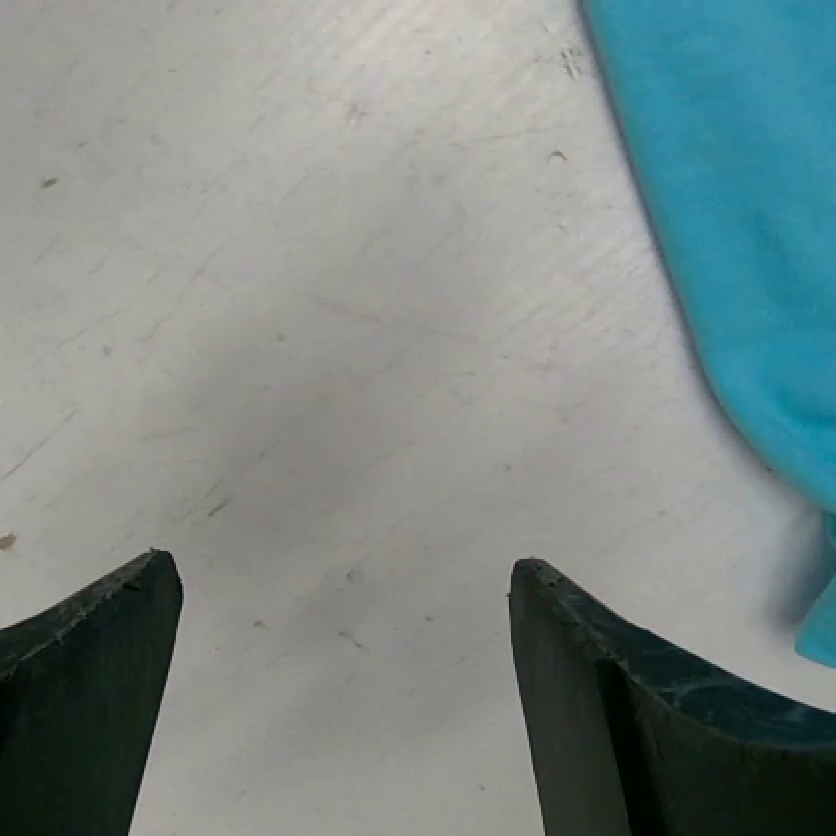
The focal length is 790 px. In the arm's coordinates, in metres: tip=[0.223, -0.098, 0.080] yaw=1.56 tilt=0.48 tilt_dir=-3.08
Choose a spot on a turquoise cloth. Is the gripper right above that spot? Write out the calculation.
Turquoise cloth: pixel (825, 148)
Where the gripper would land: (360, 444)
Offset right in the picture ≈ 0.100 m
Offset up in the picture ≈ 0.075 m
Picture right, in the arm's axes = (cos(yaw), sin(yaw)) = (cos(1.56), sin(1.56)) = (0.011, 1.000)
Picture up, in the arm's axes = (-sin(yaw), cos(yaw)) = (-1.000, 0.011)
Move = offset right · picture right + offset up · picture up = 0.100 · (0.011, 1.000) + 0.075 · (-1.000, 0.011) = (-0.074, 0.101) m
Goal = tip + move = (0.223, -0.098) + (-0.074, 0.101) = (0.149, 0.003) m
Distance to move = √((-0.074)² + 0.101²) = 0.125 m
Lined up (within 0.02 m)? 0.125 ≥ 0.02, so no
